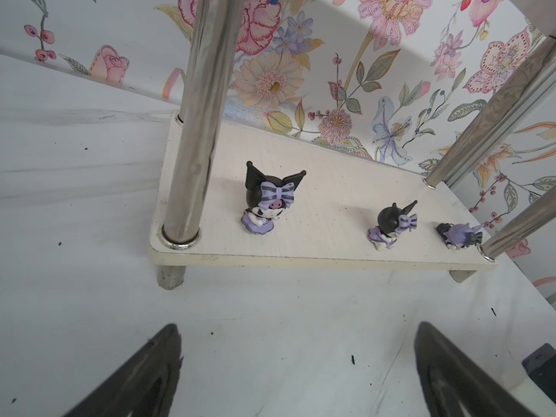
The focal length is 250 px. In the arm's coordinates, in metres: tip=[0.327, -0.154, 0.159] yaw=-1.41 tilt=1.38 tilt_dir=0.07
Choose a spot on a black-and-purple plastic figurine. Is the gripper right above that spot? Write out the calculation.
Black-and-purple plastic figurine: pixel (394, 220)
Spot straight below the gripper: below the picture
Error right in the picture ≈ 0.136 m
Error up in the picture ≈ 0.155 m
Picture right, in the arm's axes = (cos(yaw), sin(yaw)) = (cos(-1.41), sin(-1.41)) = (0.160, -0.987)
Picture up, in the arm's axes = (-sin(yaw), cos(yaw)) = (0.987, 0.160)
Move = error right × picture right + error up × picture up = 0.136 × (0.160, -0.987) + 0.155 × (0.987, 0.160) = (0.175, -0.109) m
Target = tip + move = (0.327, -0.154) + (0.175, -0.109) = (0.502, -0.263) m
Distance to move = √(0.175² + (-0.109)²) = 0.206 m
Lined up (within 0.02 m)? 0.206 ≥ 0.02, so no
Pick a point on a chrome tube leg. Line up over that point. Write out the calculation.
Chrome tube leg: pixel (208, 81)
Spot straight below the gripper: below the picture
Error right in the picture ≈ -0.065 m
Error up in the picture ≈ 0.088 m
Picture right, in the arm's axes = (cos(yaw), sin(yaw)) = (cos(-1.41), sin(-1.41)) = (0.160, -0.987)
Picture up, in the arm's axes = (-sin(yaw), cos(yaw)) = (0.987, 0.160)
Move = error right × picture right + error up × picture up = -0.065 × (0.160, -0.987) + 0.088 × (0.987, 0.160) = (0.076, 0.078) m
Target = tip + move = (0.327, -0.154) + (0.076, 0.078) = (0.403, -0.076) m
Distance to move = √(0.076² + 0.078²) = 0.109 m
Already lined up (within 0.02 m)? 0.109 ≥ 0.02, so no
